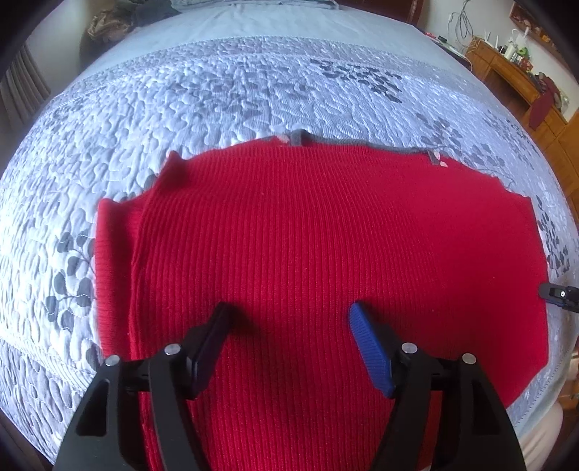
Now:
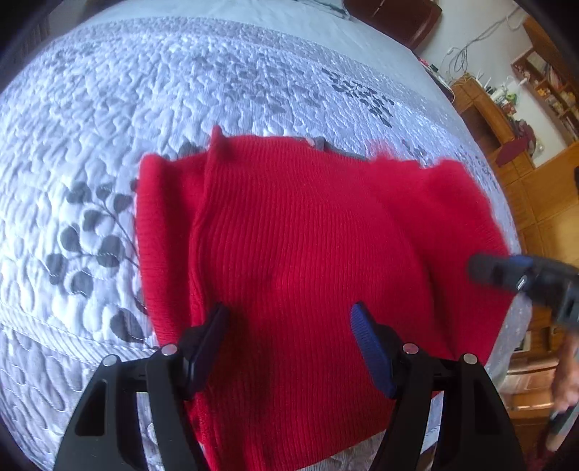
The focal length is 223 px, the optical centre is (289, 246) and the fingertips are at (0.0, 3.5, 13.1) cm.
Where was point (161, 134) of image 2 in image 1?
[130, 173]
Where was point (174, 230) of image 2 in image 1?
[119, 271]
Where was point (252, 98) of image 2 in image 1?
[224, 109]
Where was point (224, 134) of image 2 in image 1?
[186, 156]
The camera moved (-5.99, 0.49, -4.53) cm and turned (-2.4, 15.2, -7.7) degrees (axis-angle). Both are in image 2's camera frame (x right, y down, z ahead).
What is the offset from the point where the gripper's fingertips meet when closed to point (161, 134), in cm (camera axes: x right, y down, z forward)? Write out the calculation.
Same point in image 1: (130, 173)
Lens distortion: too large to triangulate
Estimated depth ≈ 16.2 cm
Right of the camera ≈ -11.8 cm
Down from the camera ≈ -10.3 cm
Offset = (right, down, depth) − fingertips = (-11.8, -10.3, 16.2) − (0.0, 3.5, 13.1) = (-11.8, -13.8, 3.1) cm
Would closing now pinch that exact spot? no
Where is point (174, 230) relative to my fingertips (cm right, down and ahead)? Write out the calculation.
Same point in image 1: (119, 271)
Lens distortion: too large to triangulate
Estimated depth ≈ 11.9 cm
Right of the camera ≈ -6.8 cm
Down from the camera ≈ -1.0 cm
Offset = (right, down, depth) − fingertips = (-6.8, -1.0, 11.9) − (0.0, 3.5, 13.1) = (-6.8, -4.5, -1.2) cm
Would closing now pinch that exact spot? no
